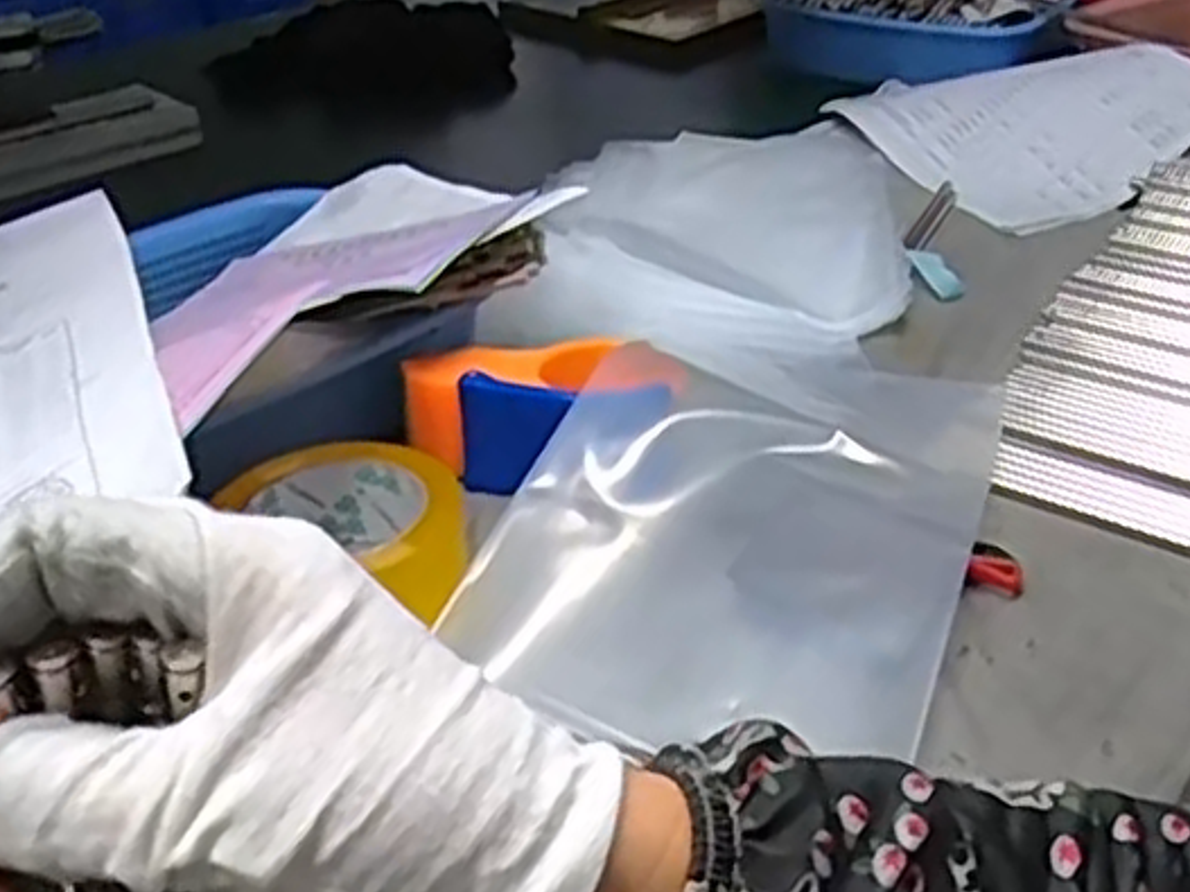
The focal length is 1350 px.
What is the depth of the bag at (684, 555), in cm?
63.9
